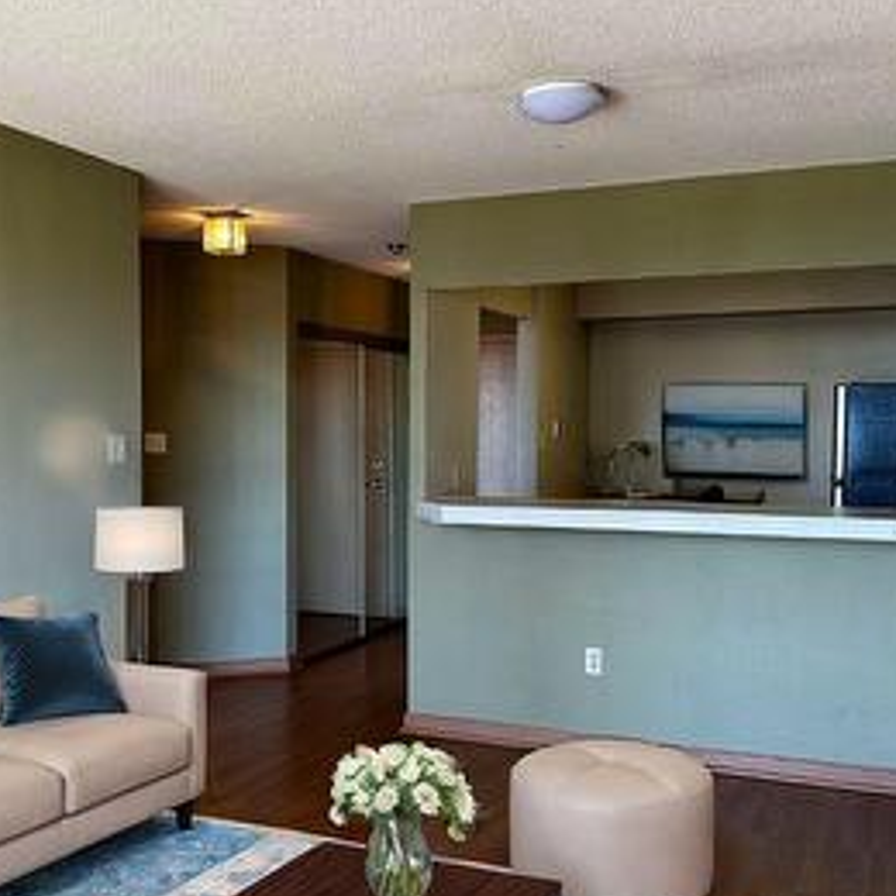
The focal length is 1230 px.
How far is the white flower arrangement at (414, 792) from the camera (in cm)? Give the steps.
Edges: (330, 783), (479, 802)
Actual size ~ 30.8 cm
Size in pixels = sqrt((479 - 330)**2 + (802 - 783)**2) = 150 px
Depth = focal length * actual size / size in pixels = 1230 * 30.8 / 150 = 252.6 cm
